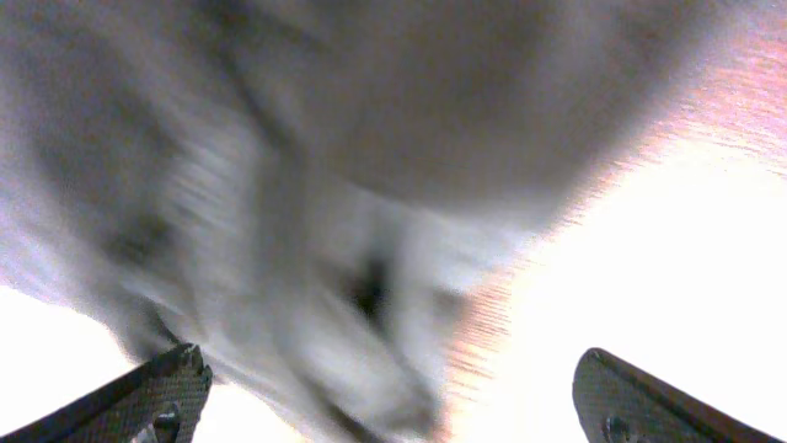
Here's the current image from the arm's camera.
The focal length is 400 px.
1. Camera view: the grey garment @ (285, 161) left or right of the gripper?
left
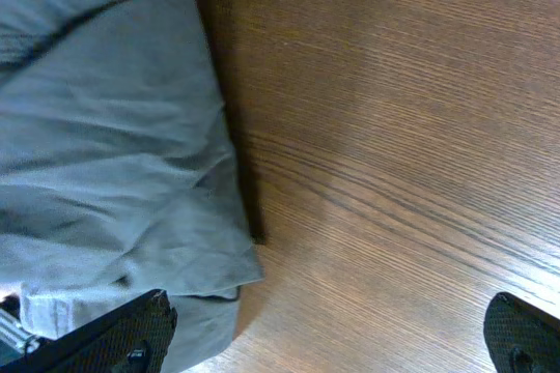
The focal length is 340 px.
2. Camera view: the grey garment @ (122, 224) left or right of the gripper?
left
